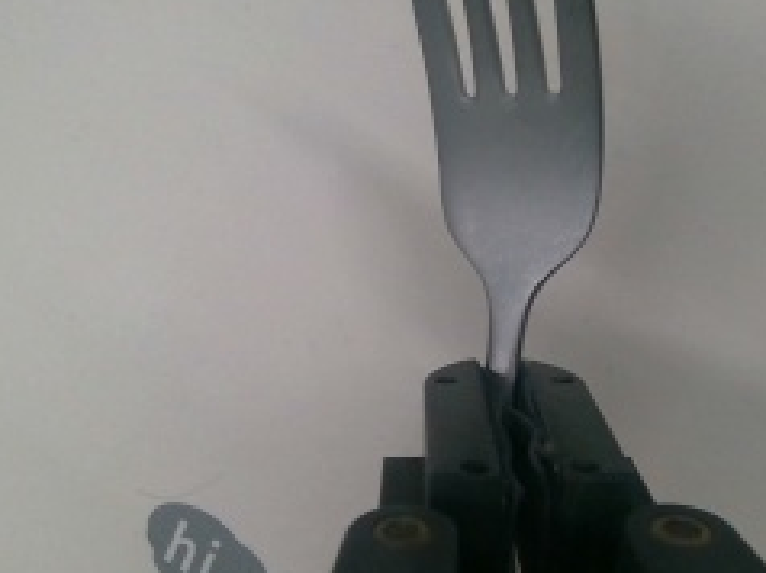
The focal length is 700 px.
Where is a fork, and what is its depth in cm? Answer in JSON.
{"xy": [519, 130], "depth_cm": 9.2}
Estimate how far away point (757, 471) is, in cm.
12.9
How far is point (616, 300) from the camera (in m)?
0.13
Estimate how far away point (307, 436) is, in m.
0.15
